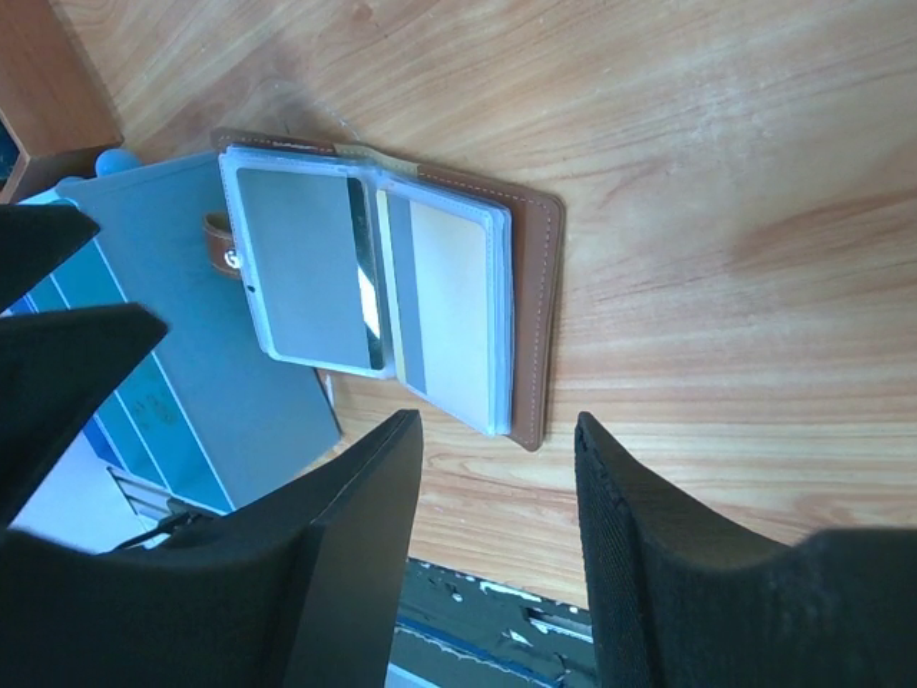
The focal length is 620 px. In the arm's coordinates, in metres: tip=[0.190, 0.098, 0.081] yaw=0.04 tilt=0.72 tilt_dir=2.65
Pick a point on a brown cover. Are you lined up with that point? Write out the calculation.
Brown cover: pixel (538, 211)
Spot straight below the gripper: (627, 316)
Offset right in the image ≈ -0.033 m
Offset up in the image ≈ 0.028 m
Image right, in the arm's axes = (cos(yaw), sin(yaw)) = (cos(0.04), sin(0.04)) = (0.999, 0.040)
Image up, in the arm's axes = (-sin(yaw), cos(yaw)) = (-0.040, 0.999)
Move = offset right × image right + offset up × image up = -0.033 × (0.999, 0.040) + 0.028 × (-0.040, 0.999) = (-0.034, 0.027) m
Goal = tip + move = (0.190, 0.098) + (-0.034, 0.027) = (0.156, 0.125) m
Distance to move = √((-0.034)² + 0.027²) = 0.043 m
Lined up (within 0.02 m)? 0.043 ≥ 0.02, so no
